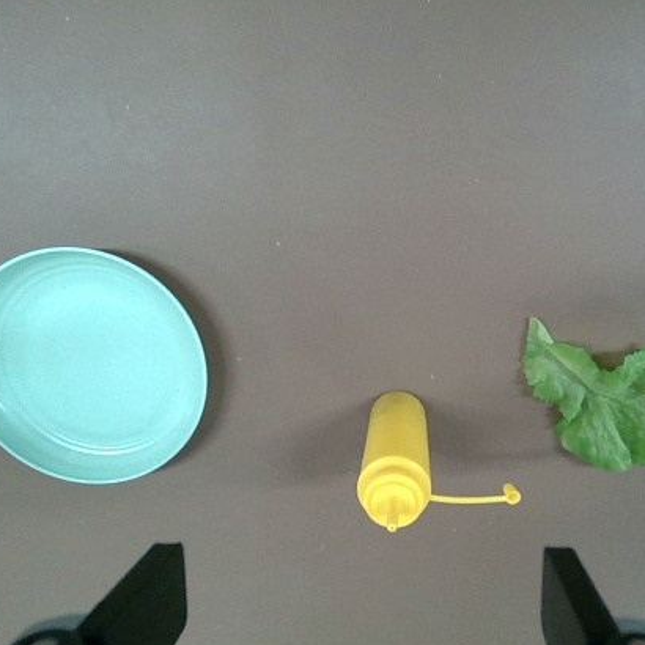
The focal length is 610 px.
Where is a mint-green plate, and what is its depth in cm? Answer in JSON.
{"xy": [79, 356], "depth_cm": 50.1}
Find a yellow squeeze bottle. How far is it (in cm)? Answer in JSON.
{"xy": [394, 485], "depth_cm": 37.8}
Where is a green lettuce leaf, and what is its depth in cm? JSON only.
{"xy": [623, 414], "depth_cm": 51.5}
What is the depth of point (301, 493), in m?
0.542
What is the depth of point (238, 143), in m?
0.467
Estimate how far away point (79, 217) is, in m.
0.479
